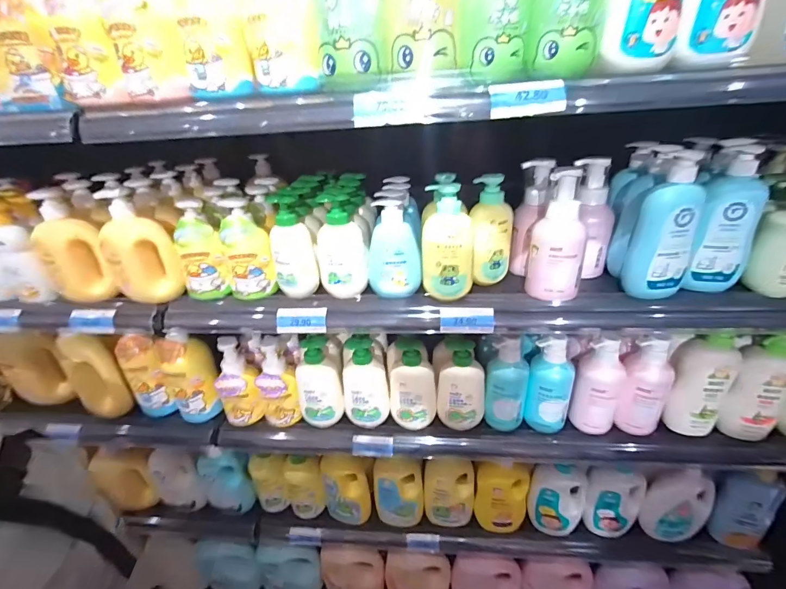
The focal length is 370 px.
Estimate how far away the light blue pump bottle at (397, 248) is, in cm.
57.9
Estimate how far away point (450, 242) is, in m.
0.535
